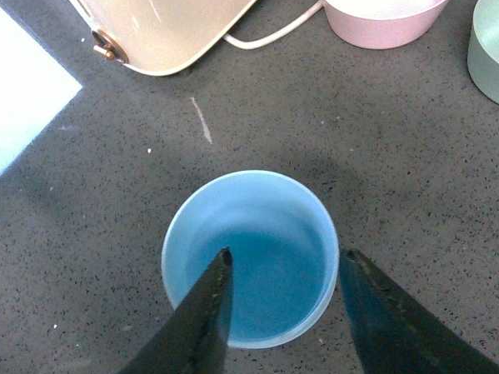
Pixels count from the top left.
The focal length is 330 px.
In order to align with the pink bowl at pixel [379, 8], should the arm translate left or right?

My answer: right.

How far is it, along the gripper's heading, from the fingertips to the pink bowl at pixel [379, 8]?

Around 27.1 cm forward.

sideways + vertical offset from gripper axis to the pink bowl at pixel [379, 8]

Move 11.4 cm right and 5.6 cm up.

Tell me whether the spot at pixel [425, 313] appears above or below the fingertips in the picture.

The spot at pixel [425, 313] appears below the fingertips in the picture.

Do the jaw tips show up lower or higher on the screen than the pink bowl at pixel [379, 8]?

In the photo, the jaw tips appear lower than the pink bowl at pixel [379, 8].

